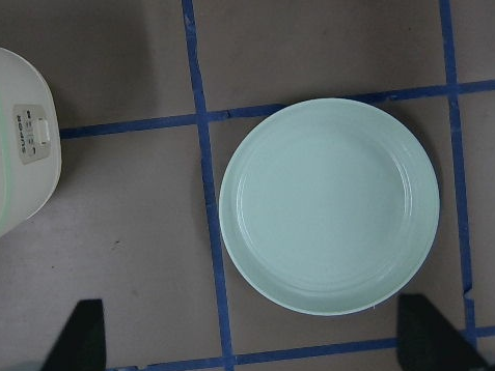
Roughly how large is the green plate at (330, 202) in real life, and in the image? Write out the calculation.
Real size ≈ 20.2 cm
Edge pixels: (219, 206), (438, 206)
Size in the image = 438 - 219 = 219 px
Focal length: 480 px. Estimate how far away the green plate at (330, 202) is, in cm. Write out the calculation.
Distance from the camera = focal length * real size / size in the image = 480 * 20.2 / 219 = 44.3 cm
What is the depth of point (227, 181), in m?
0.440
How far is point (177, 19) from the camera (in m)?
0.452
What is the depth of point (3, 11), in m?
0.452
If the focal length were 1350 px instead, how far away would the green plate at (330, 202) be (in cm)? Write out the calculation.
Distance from the camera = focal length * real size / size in the image = 1350 * 20.2 / 219 = 124.5 cm
